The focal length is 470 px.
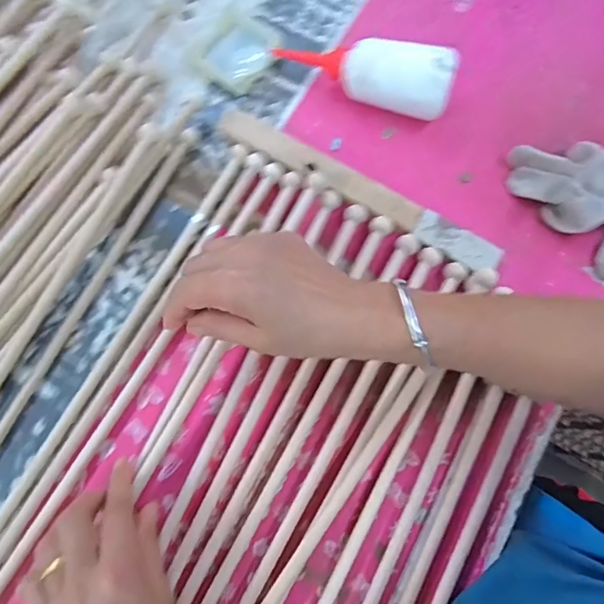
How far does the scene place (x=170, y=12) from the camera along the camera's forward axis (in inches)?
19.92

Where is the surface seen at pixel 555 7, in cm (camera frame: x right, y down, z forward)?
(26.8, -31.2, 50.0)

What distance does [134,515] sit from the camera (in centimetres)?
34.9

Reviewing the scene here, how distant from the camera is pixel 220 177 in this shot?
44.9 cm

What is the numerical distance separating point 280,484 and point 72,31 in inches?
18.07

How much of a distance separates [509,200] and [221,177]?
279 mm

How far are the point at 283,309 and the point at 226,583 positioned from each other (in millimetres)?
239

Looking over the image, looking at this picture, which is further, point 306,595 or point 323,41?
point 323,41

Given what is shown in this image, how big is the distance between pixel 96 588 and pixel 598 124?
60.8 centimetres

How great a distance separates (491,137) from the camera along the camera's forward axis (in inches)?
19.00

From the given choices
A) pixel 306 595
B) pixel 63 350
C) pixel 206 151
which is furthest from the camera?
pixel 206 151

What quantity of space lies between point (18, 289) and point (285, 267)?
0.272m

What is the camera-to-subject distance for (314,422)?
407 millimetres

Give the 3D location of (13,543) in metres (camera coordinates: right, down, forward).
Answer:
(-0.233, 0.195, 0.381)

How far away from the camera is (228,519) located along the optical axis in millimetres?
384

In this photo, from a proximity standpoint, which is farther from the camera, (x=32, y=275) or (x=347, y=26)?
(x=347, y=26)

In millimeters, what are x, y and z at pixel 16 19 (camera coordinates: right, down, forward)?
(-268, -264, 442)

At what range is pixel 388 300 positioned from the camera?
293mm

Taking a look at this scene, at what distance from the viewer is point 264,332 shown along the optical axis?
293mm

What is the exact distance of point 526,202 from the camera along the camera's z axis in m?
0.452

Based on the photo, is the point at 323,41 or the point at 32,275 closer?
the point at 32,275

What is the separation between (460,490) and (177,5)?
0.556 metres

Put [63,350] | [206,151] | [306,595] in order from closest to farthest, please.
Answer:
[306,595], [63,350], [206,151]
